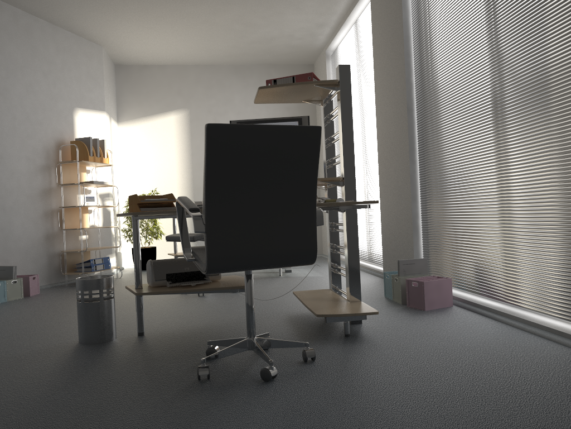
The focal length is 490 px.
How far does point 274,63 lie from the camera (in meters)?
7.58

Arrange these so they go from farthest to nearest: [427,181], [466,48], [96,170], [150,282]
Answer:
[96,170] → [427,181] → [466,48] → [150,282]

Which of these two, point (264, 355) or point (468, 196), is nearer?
point (264, 355)

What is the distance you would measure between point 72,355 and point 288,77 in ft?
6.64

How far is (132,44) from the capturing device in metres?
6.49

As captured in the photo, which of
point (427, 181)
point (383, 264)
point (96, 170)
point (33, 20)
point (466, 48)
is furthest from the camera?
point (96, 170)

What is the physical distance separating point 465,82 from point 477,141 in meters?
0.43

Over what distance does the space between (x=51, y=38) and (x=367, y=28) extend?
141 inches

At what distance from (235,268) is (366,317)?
3.27 ft

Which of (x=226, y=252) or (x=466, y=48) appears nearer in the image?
(x=226, y=252)

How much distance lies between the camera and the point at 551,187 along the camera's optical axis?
252 cm

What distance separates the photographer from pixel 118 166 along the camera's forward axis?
7.22 m

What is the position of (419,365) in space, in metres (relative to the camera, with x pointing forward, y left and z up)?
(2.15, -0.58, -0.65)

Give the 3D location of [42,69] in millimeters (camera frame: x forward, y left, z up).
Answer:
(5528, 2715, 1617)

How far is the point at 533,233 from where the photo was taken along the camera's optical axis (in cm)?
268

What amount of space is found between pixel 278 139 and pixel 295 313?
1715mm

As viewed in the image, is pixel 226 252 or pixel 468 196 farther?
pixel 468 196

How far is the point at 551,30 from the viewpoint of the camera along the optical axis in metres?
2.47

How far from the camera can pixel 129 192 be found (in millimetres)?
7316

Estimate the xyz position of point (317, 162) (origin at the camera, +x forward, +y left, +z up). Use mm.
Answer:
(2093, -136, 218)

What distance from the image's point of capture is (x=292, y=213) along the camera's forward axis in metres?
2.10

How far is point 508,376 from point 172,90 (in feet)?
21.4

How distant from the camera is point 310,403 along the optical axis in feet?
5.85
